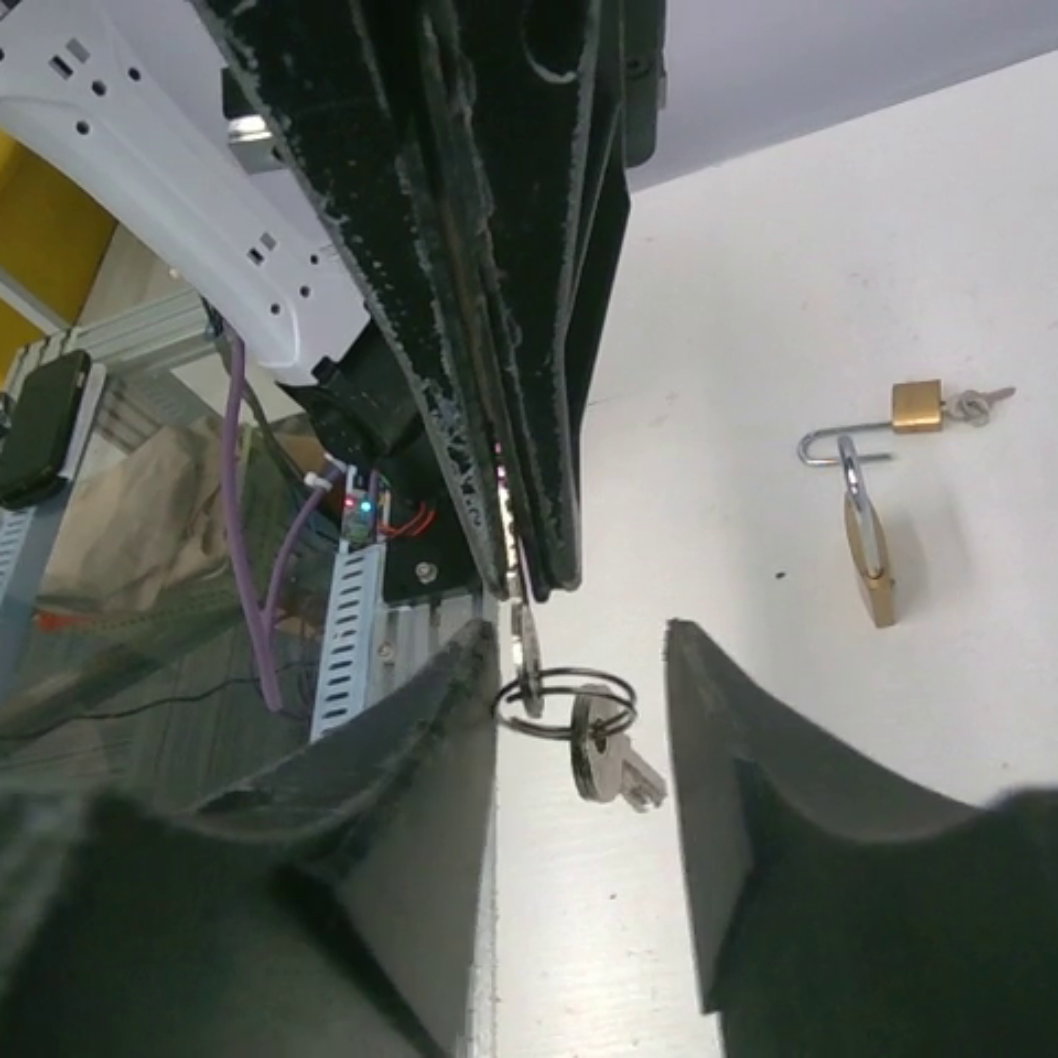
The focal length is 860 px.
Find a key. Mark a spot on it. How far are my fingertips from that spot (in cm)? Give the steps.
Where the fingertips would meet: at (583, 637), depth ≈ 14.9 cm
Key: at (611, 772), depth ≈ 14.5 cm
Forward = object depth - fingertip depth = 14.5 - 14.9 = -0.4 cm
Right of the fingertips ≈ 0.5 cm
Down from the fingertips ≈ 2.3 cm
Distance = √(forward² + right² + down²) = √((-0.4)² + 0.5² + 2.3²) = 2.4 cm
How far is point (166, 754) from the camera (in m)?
0.825
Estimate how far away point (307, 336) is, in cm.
45.0
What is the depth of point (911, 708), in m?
0.410
